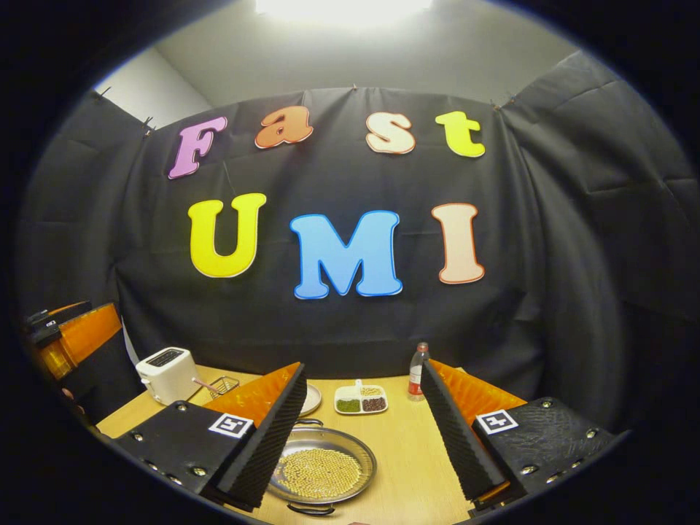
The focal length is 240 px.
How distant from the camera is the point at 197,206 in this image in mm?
720

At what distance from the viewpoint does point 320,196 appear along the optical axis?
716 mm

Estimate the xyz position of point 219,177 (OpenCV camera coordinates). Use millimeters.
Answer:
(-483, -357, 715)

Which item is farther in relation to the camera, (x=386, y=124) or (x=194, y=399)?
(x=386, y=124)

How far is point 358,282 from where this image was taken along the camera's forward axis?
2.406 ft

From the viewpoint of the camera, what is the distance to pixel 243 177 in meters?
0.714

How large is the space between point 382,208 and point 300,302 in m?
0.431

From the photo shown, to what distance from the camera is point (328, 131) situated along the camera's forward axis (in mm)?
700

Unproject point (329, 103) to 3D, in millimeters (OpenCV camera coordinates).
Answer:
(-87, -687, 691)

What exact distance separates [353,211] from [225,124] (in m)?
0.712

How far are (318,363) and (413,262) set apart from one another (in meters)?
0.512

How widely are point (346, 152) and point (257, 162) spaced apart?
0.314 metres

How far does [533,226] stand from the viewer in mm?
643

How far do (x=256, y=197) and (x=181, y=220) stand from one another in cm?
34.4

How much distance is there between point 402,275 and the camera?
0.729 meters

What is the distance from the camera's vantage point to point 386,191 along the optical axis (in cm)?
71.2

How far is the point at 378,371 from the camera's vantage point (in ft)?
2.448

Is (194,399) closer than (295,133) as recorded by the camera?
Yes

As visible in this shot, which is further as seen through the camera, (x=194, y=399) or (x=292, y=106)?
(x=292, y=106)

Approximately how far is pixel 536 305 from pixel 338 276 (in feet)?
2.397

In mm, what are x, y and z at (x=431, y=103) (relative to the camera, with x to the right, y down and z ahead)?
(314, -729, 687)
